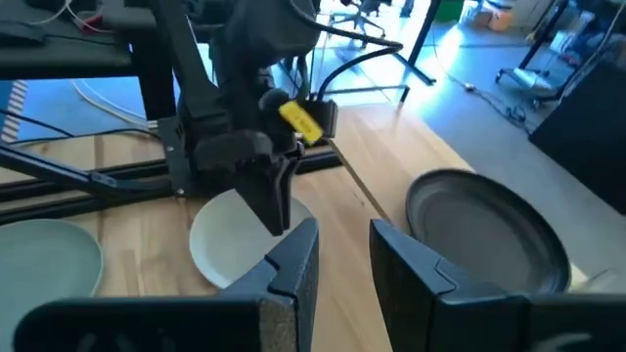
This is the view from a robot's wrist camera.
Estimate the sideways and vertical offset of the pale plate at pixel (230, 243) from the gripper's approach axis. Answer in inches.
5.9 inches left, 8.4 inches down
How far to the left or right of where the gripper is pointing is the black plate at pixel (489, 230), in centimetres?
20.7 centimetres right
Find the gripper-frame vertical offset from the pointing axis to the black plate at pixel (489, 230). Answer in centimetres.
15.1 centimetres down
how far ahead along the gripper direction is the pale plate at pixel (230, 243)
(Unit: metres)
0.326 metres
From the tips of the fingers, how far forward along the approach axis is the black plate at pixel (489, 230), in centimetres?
26.1 centimetres
